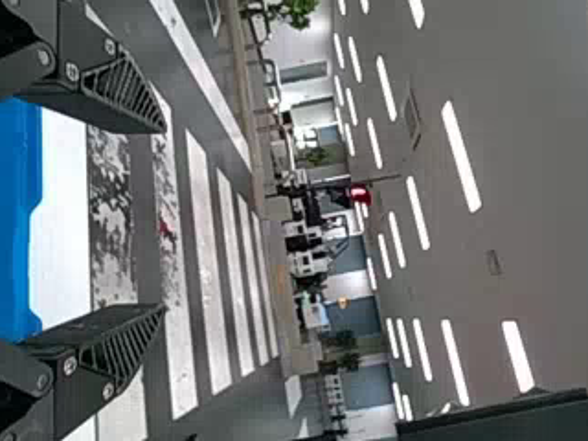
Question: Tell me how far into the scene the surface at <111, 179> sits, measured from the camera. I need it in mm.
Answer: Roughly 2046 mm from the viewpoint.

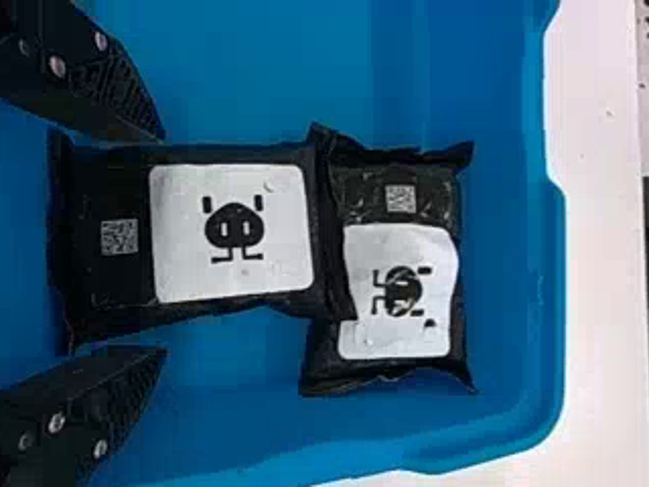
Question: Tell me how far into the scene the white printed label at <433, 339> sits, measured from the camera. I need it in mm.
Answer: Roughly 223 mm from the viewpoint.

